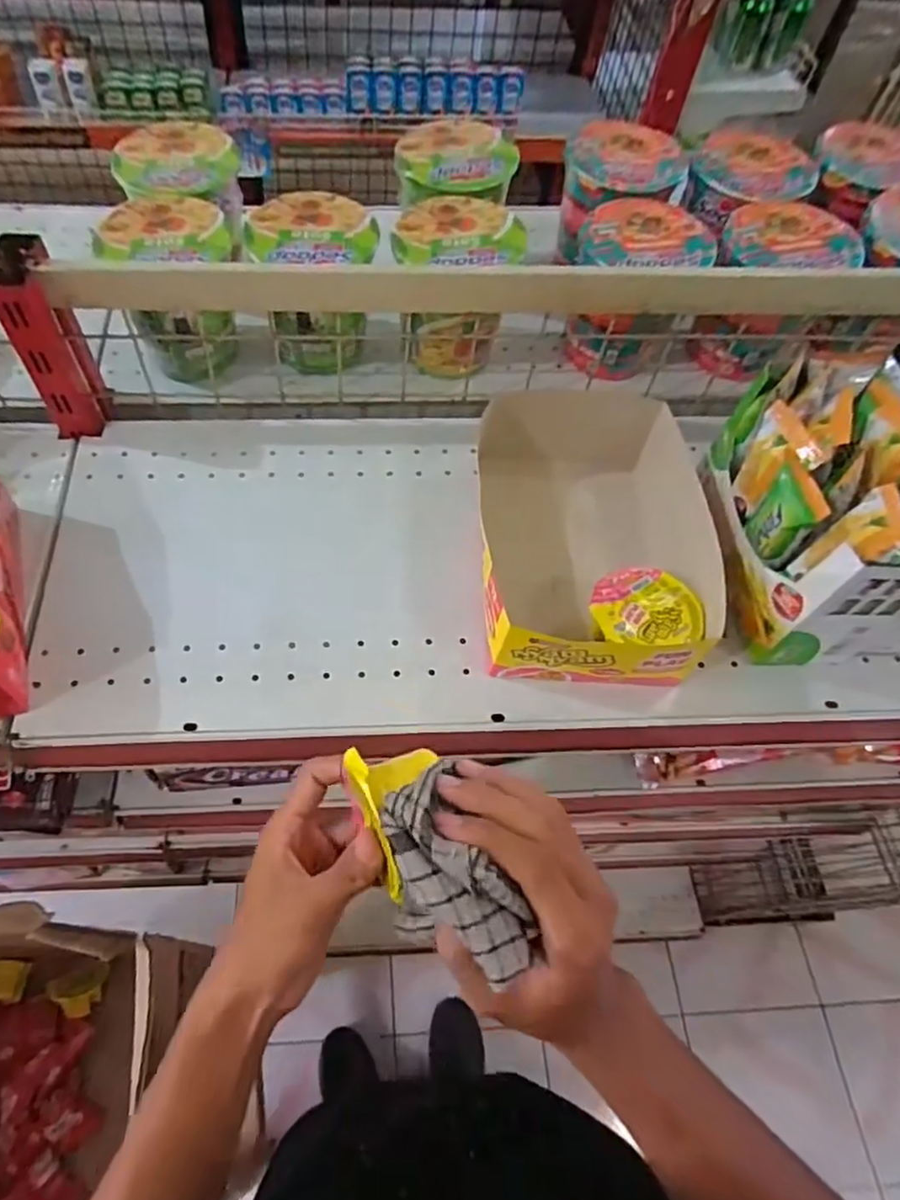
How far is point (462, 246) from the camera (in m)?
0.526
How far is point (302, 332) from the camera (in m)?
0.515
